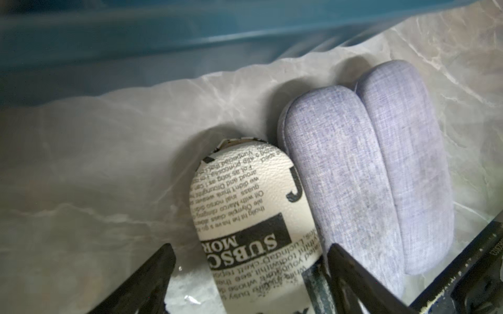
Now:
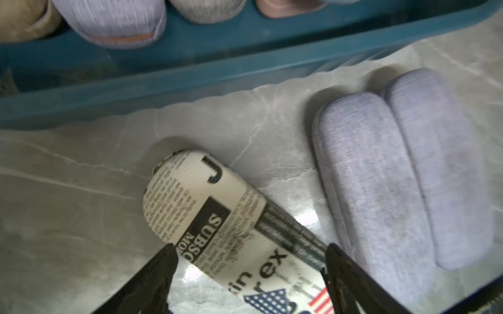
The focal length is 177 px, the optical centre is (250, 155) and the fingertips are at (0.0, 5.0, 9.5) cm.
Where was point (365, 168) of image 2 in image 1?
[340, 182]
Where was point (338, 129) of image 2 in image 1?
[309, 133]
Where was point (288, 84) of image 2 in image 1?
[248, 72]
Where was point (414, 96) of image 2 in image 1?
[390, 92]
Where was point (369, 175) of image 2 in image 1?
[345, 190]
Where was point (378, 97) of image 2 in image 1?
[352, 93]
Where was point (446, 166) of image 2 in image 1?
[419, 172]
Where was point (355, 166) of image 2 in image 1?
[330, 180]
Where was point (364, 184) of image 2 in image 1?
[340, 202]
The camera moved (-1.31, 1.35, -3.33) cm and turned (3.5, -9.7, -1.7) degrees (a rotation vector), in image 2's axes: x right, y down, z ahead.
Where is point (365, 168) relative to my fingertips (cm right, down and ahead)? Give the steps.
Same point in image 1: (340, 182)
Lens distortion: small
Corrected for the turn = (340, 182) rotated by (-3.5, 9.7, 1.7) degrees = (382, 200)
Shift in y = 200 - 168 = 32 px
Pixels from centre = 200 - 155 = 45 px
Depth = (focal length * move down - pixels from centre * move ahead) / shift = (177 * 1.35 - 45 * (-3.33)) / 32 = (238.95 - (-149.85)) / 32 = 388.8 / 32 = 12.2 cm
Right of the camera = (x - centre x) * depth / focal length = (365 - 250) * 12.2 / 177 = 7.9 cm
Down from the camera = (y - centre y) * depth / focal length = (168 - 155) * 12.2 / 177 = 0.9 cm
From the fingertips = (right, down, depth) - fingertips = (7.9, 0.9, 12.2) - (0.0, 5.0, 9.5) = (7.9, -4.1, 2.7) cm
Is that point where the fingertips would close? no
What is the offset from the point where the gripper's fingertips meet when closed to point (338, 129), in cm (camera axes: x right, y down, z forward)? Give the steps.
Same point in image 1: (309, 133)
Lens distortion: small
Corrected for the turn = (309, 133) rotated by (-3.5, 9.7, 1.7) degrees = (345, 145)
Shift in y = 145 - 129 = 16 px
Pixels from centre = 145 - 155 = -10 px
Depth = (focal length * move down - pixels from centre * move ahead) / shift = (177 * 1.35 - (-10) * (-3.33)) / 16 = (238.95 - 33.3) / 16 = 205.65 / 16 = 12.9 cm
Right of the camera = (x - centre x) * depth / focal length = (338 - 250) * 12.9 / 177 = 6.4 cm
Down from the camera = (y - centre y) * depth / focal length = (129 - 155) * 12.9 / 177 = -1.9 cm
From the fingertips = (right, down, depth) - fingertips = (6.4, -1.9, 12.9) - (0.0, 5.0, 9.5) = (6.4, -6.9, 3.4) cm
Is that point where the fingertips would close? no
